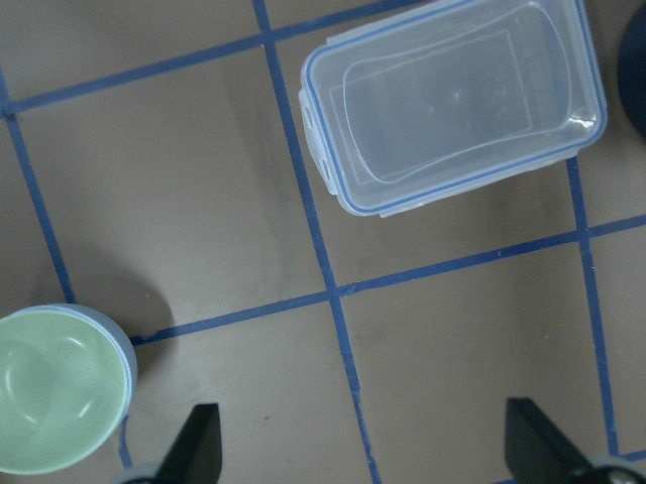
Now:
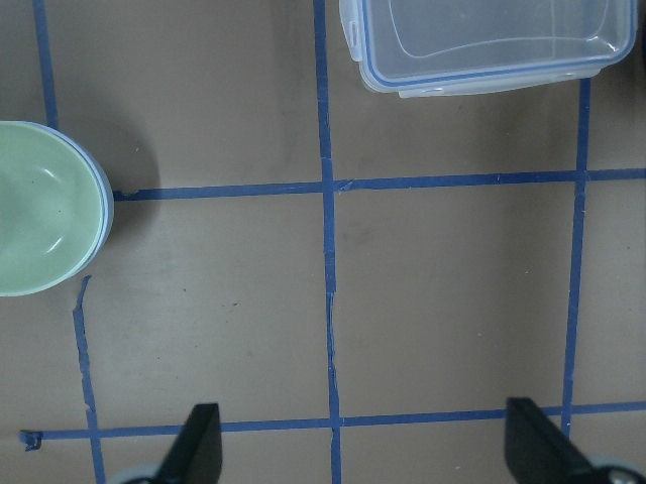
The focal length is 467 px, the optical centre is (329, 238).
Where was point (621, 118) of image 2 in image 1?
[613, 170]
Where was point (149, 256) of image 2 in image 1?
[179, 389]
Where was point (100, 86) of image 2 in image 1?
[101, 244]
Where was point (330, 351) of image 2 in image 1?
[367, 446]
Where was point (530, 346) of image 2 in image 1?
[565, 406]
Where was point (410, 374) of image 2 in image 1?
[450, 454]
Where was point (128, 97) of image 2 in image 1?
[129, 249]
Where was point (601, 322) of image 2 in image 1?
[633, 370]
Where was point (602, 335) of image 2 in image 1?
[636, 383]
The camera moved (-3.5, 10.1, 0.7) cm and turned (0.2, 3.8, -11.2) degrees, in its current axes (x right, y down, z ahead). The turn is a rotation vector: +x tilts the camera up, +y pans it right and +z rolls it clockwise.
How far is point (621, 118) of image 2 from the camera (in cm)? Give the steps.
Same point in image 1: (613, 170)
Lens distortion: small
With the camera's turn undone = (613, 170) rotated by (-0.2, -3.8, 11.2) degrees = (579, 226)
Disparity in y = 226 - 118 = 108 px
Pixels from centre = 226 - 238 = -12 px
Depth = (focal length * move down - pixels from centre * move ahead) / disparity = (467 * 10.1 - (-12) * 0.7) / 108 = (4716.7 - (-8.4)) / 108 = 4725.1 / 108 = 43.8 cm
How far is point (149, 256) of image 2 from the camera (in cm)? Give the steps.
Same point in image 1: (179, 389)
Lens distortion: small
With the camera's turn undone = (179, 389) rotated by (-0.2, -3.8, 11.2) degrees = (116, 359)
Disparity in y = 359 - 256 = 103 px
Pixels from centre = 359 - 238 = 121 px
Depth = (focal length * move down - pixels from centre * move ahead) / disparity = (467 * 10.1 - 121 * 0.7) / 103 = (4716.7 - 84.7) / 103 = 4632 / 103 = 45.0 cm
